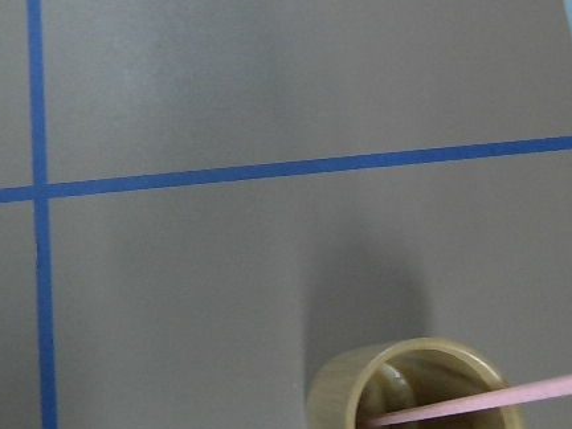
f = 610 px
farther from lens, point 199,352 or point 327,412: point 199,352
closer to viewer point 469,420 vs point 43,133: point 469,420
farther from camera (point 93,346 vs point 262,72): point 262,72
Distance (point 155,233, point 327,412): 17 cm
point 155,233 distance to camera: 41 cm
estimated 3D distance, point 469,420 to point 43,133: 33 cm
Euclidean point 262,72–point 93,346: 23 cm
